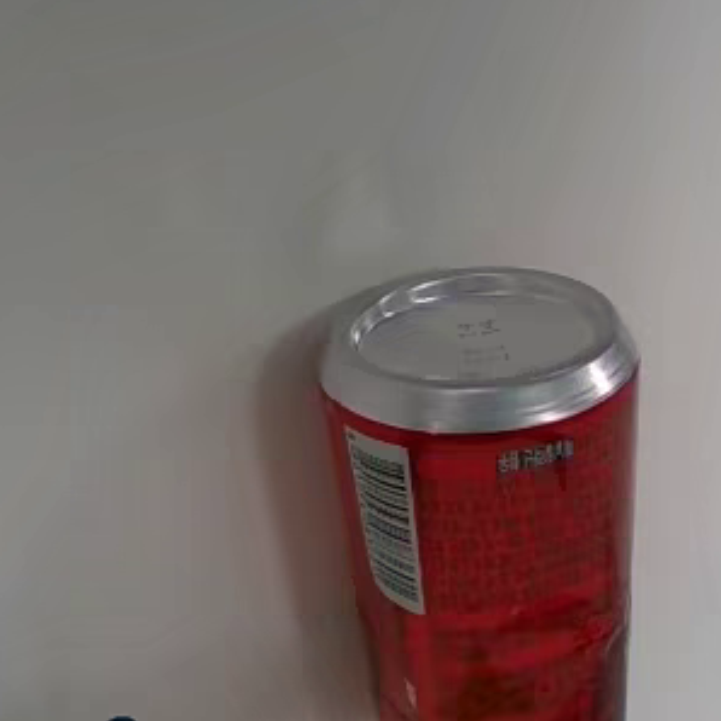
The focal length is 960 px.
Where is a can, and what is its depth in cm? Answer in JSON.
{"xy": [485, 468], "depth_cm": 13.8}
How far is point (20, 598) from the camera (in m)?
0.142
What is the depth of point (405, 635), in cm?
16.1
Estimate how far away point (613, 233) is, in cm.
21.1
